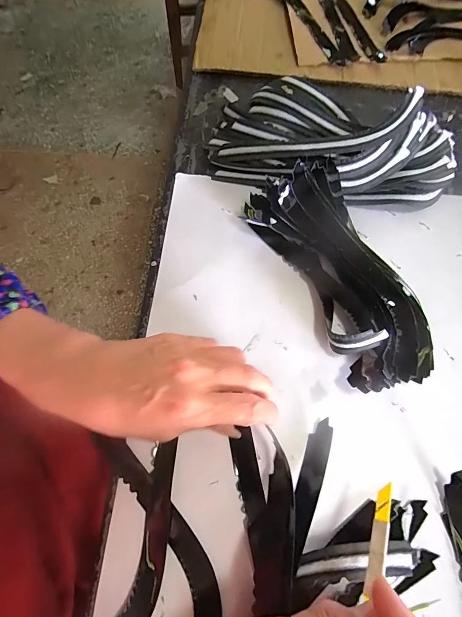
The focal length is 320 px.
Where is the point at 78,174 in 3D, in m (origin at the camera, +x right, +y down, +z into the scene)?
(-0.659, -0.578, 1.376)

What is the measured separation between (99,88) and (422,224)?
6.024ft

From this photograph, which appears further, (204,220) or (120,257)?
(120,257)

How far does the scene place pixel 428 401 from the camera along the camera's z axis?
0.265 m

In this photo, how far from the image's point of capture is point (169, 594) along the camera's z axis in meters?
0.213

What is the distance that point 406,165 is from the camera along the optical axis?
0.312 meters

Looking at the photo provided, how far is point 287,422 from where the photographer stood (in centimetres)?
25.6

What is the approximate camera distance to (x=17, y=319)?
216mm

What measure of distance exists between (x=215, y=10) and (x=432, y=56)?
29.9 cm

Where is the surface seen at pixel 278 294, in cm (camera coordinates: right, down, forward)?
(4.4, -1.3, 29.4)

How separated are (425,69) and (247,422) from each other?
49.3 cm

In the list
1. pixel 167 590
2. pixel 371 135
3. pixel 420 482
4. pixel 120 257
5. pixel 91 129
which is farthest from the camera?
pixel 91 129

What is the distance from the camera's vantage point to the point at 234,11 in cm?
43.7

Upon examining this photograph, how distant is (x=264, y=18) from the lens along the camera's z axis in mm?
436

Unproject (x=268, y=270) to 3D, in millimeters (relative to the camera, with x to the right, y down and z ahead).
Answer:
(35, -36, 302)

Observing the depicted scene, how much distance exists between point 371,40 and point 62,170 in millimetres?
1349

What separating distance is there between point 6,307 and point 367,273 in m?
0.283

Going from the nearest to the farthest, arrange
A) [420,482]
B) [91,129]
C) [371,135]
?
[420,482]
[371,135]
[91,129]

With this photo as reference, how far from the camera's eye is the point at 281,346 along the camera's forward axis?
10.92 inches

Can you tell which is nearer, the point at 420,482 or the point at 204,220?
the point at 420,482

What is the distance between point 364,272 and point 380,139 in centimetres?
12.5

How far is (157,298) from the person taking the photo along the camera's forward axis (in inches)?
11.51

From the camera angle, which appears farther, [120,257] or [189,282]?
[120,257]
